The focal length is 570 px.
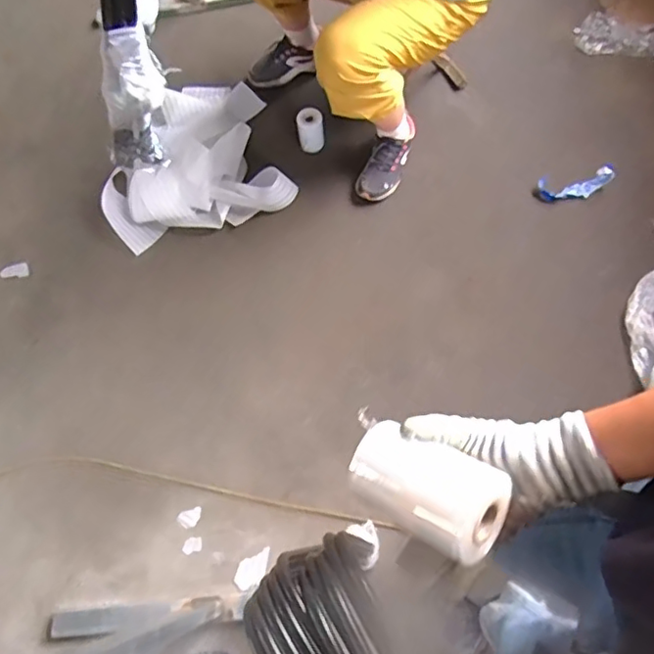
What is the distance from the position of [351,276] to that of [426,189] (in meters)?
0.366

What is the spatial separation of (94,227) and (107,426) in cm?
54.2

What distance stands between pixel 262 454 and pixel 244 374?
0.190m

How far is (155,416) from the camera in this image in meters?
1.326

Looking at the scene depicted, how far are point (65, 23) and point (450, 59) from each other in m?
1.192

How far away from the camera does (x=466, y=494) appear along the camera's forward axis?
1.334ft

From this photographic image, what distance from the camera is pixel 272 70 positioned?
1654 millimetres

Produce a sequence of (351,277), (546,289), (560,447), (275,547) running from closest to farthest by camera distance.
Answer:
1. (560,447)
2. (275,547)
3. (351,277)
4. (546,289)

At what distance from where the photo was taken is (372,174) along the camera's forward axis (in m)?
1.523

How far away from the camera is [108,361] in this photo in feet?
4.545

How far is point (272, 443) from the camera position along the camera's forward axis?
4.305 feet

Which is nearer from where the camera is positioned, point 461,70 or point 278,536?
point 278,536

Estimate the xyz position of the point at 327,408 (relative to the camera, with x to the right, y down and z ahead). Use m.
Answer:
(0.001, 0.188, 1.320)

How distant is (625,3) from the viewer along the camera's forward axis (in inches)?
74.70

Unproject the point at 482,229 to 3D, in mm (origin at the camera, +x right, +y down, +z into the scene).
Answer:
(447, -280, 1655)

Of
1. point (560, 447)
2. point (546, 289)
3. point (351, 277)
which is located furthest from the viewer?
point (546, 289)

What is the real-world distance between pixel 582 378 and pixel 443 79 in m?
0.937

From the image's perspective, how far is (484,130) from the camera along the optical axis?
1694 millimetres

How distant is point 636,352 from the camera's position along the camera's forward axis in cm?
136.2

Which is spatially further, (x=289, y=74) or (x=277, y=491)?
(x=289, y=74)

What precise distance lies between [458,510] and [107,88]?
27.86 inches

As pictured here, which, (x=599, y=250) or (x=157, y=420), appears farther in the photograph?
(x=599, y=250)

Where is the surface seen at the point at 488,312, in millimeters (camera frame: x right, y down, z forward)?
(425, -37, 1518)
